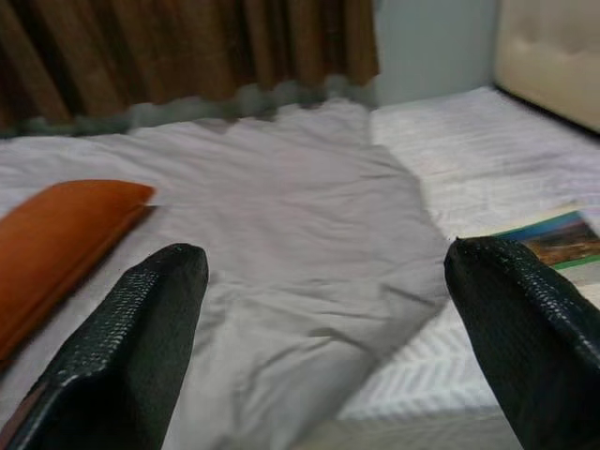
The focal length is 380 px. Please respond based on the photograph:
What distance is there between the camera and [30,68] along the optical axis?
1003 millimetres

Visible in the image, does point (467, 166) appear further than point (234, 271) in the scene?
Yes

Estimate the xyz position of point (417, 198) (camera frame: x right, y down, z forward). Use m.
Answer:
(0.198, -0.047, 0.662)

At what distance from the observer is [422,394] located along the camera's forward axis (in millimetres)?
415

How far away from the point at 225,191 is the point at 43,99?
0.676 meters

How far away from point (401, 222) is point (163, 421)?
0.568 meters

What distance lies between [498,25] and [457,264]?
1196 millimetres

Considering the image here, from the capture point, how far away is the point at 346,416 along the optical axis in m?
0.412

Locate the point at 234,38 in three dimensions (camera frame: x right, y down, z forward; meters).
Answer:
(-0.185, -0.495, 1.000)

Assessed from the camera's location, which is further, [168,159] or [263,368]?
[168,159]

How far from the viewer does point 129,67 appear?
108.3 centimetres

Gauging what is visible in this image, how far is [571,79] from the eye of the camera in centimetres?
81.1

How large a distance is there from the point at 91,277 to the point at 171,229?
0.526ft

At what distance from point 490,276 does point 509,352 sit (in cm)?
1.5

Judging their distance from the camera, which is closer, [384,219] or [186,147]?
[384,219]

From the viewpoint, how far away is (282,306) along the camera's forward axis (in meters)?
0.455

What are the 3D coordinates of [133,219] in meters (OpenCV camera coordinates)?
(-0.323, -0.010, 0.714)

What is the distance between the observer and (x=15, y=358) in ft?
1.578

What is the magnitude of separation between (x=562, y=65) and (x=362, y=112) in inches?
18.35

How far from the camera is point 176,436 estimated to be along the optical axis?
369mm

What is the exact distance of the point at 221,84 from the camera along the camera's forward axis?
0.995 meters

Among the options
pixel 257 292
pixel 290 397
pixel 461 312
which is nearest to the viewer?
pixel 461 312

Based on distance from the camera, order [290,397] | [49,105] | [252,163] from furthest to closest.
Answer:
[49,105]
[252,163]
[290,397]
